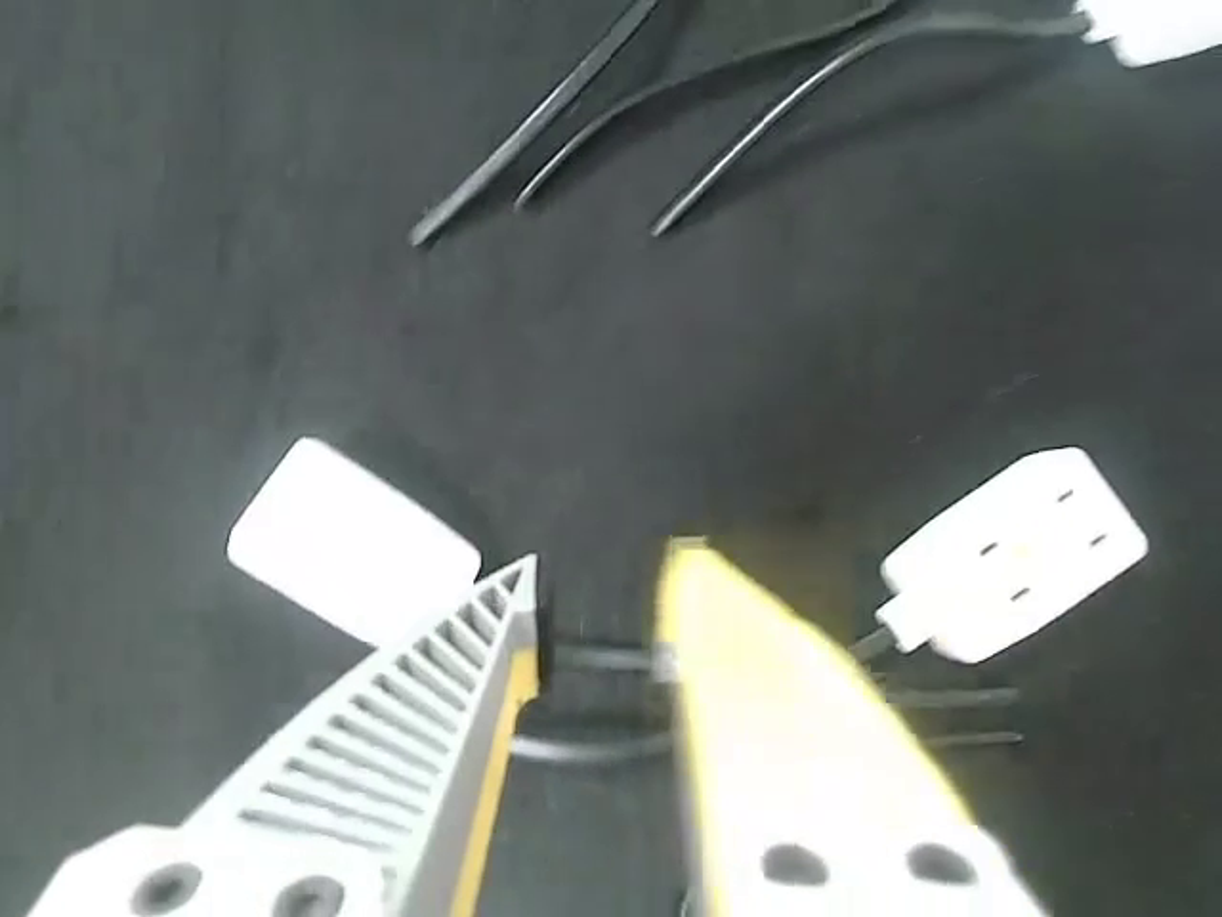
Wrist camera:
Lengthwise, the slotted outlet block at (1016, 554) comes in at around six centimetres.
